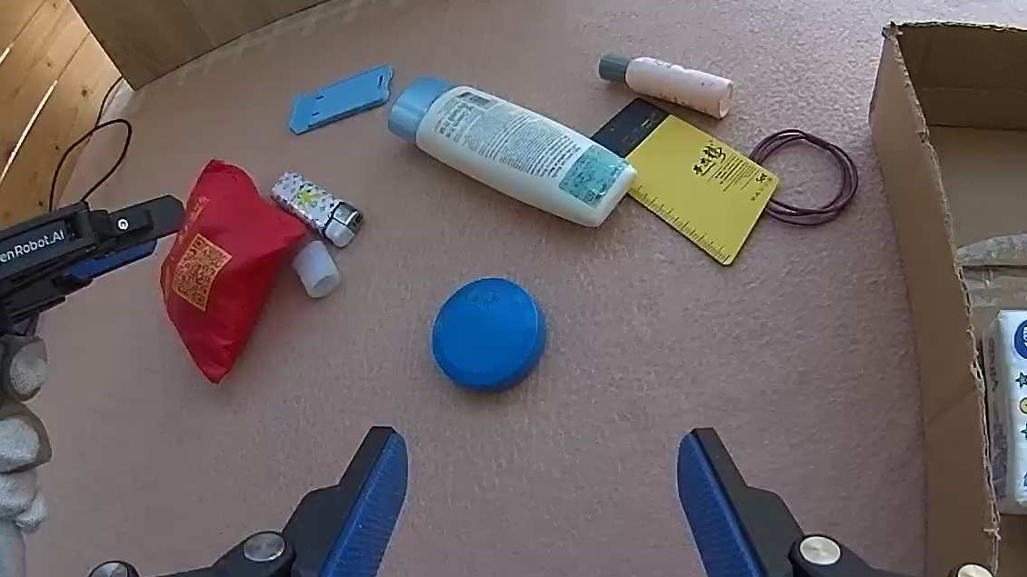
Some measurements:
What would you say the width of the round blue lid at [489, 333] is?
a) 49 mm b) 14 mm c) 26 mm
a

Along the viewing direction, how far away is the pale blue cap at [423, 91]?
a) 134 mm b) 293 mm
b

In this picture, how far from the camera is the small translucent white cap at [317, 272]?
a) 494 mm b) 284 mm c) 859 mm
b

